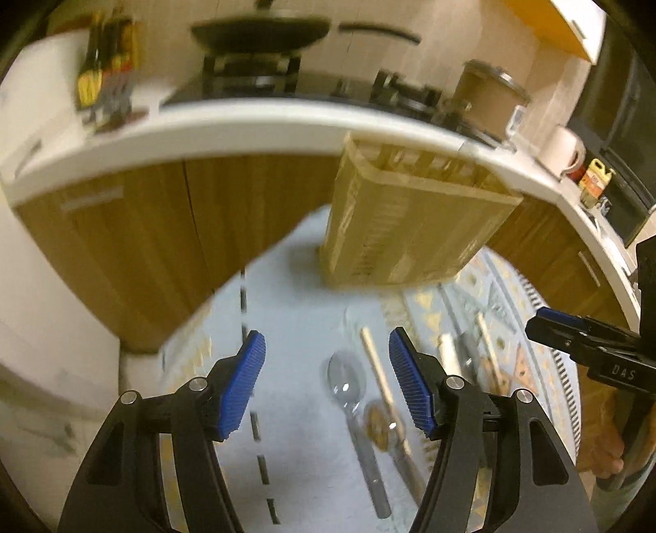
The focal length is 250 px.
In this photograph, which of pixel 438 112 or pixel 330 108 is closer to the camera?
pixel 330 108

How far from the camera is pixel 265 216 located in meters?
0.413

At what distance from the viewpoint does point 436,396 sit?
0.224 ft

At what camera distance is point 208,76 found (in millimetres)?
386

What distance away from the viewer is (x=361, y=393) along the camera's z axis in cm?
20.8

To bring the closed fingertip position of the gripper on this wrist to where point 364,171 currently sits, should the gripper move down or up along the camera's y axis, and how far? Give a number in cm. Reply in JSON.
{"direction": "up", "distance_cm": 10.2}

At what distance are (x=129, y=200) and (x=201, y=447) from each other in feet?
1.304

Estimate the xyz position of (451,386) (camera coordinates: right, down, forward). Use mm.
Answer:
(41, 38, 70)

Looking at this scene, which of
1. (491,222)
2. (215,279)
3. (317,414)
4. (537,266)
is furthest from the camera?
(537,266)

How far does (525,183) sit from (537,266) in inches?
16.69

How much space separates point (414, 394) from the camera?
7.8 cm

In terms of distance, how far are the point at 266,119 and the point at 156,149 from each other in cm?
15.2

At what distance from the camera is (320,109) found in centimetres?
31.7

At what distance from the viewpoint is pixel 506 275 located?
1.122 ft

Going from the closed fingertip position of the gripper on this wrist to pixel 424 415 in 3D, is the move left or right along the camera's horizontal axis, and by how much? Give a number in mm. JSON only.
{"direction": "right", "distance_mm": 30}

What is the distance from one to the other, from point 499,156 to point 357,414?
24.69 inches

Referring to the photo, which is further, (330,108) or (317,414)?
(330,108)

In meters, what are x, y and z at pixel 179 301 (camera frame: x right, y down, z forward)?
(-0.352, 0.072, 0.524)

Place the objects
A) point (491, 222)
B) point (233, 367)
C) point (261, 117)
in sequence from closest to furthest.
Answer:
point (233, 367)
point (491, 222)
point (261, 117)

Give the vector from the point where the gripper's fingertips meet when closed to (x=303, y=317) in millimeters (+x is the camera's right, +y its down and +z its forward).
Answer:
(-24, 11, 114)

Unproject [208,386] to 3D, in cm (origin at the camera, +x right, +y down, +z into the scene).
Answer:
(-4.2, 4.0, 7.4)

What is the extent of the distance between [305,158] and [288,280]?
0.609ft

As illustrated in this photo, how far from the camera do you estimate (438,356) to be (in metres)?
0.242

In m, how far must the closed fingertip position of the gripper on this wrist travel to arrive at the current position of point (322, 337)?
0.109

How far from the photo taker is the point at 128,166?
0.244 meters

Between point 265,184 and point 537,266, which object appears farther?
point 537,266

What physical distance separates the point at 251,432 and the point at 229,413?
13.6 cm
